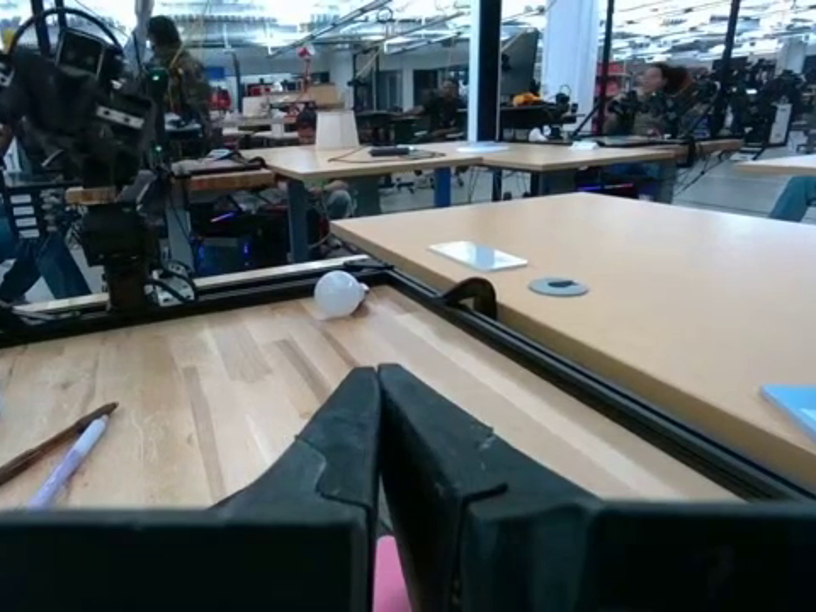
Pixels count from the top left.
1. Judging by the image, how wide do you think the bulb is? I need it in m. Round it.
Around 0.06 metres
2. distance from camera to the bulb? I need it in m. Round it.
Around 0.70 metres
